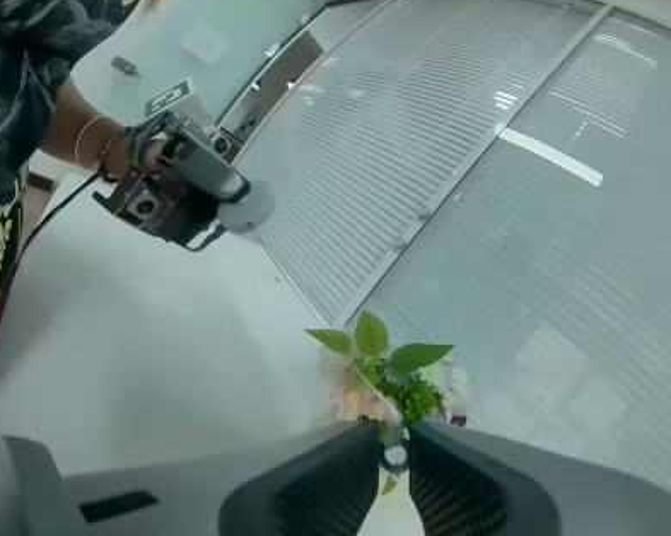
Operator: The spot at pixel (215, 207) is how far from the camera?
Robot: 24.9 cm
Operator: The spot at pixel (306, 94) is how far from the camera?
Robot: 115.2 cm
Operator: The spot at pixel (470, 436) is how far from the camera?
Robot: 7.4 cm
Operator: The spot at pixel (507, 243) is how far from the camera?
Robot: 47.0 cm
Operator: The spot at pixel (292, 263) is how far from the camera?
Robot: 82.9 cm
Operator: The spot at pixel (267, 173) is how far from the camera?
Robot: 109.8 cm
